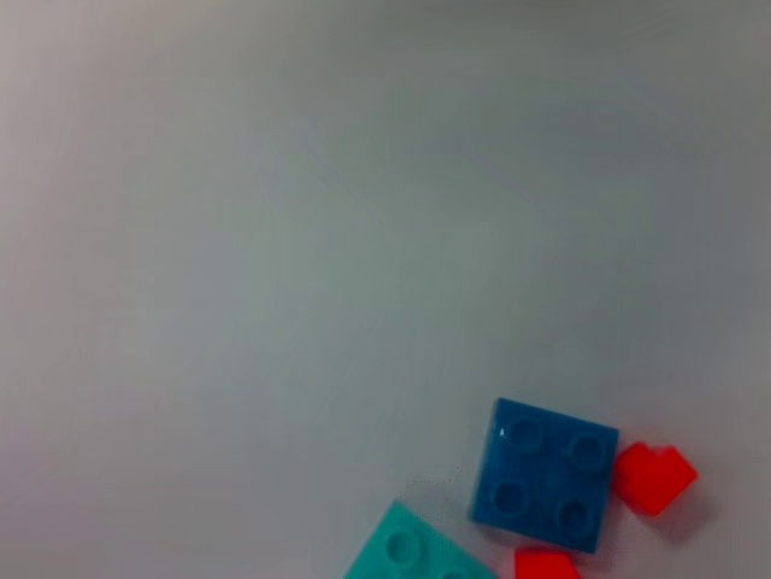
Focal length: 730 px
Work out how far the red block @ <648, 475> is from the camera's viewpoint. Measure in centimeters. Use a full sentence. The camera depth at the red block @ <648, 475> is 18.1 cm.
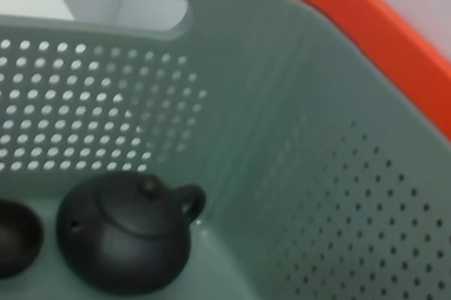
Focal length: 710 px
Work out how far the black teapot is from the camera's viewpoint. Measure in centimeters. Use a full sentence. The camera depth at the black teapot is 39.5 cm.
